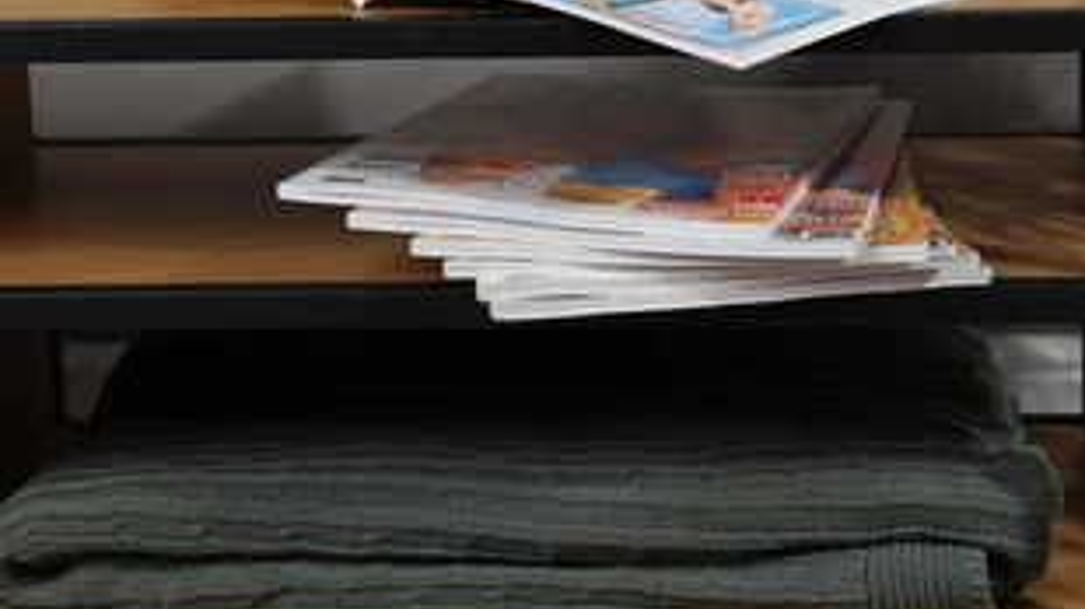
The stack of magazine — depth? Tell me briefly.

Close to 1.63 m.

